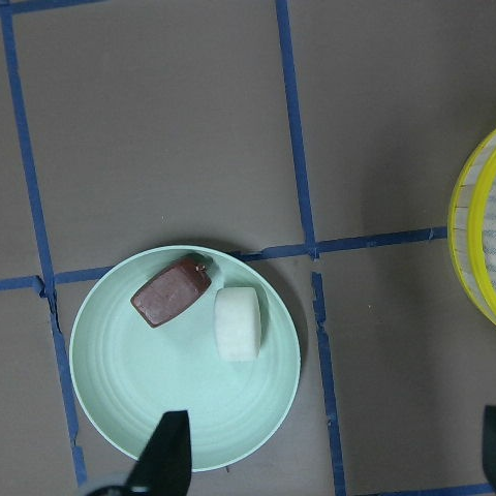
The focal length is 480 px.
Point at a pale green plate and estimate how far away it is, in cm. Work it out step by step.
Pixel: (135, 372)
Endpoints: (72, 331), (297, 380)
Size in the image = sqrt((297 - 72)^2 + (380 - 331)^2) = 230 px
Real size ≈ 20.0 cm
Depth = focal length * real size / size in the image = 480 * 20.0 / 230 = 41.7 cm
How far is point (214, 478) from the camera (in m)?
0.453
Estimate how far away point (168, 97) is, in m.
0.422
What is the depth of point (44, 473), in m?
0.459
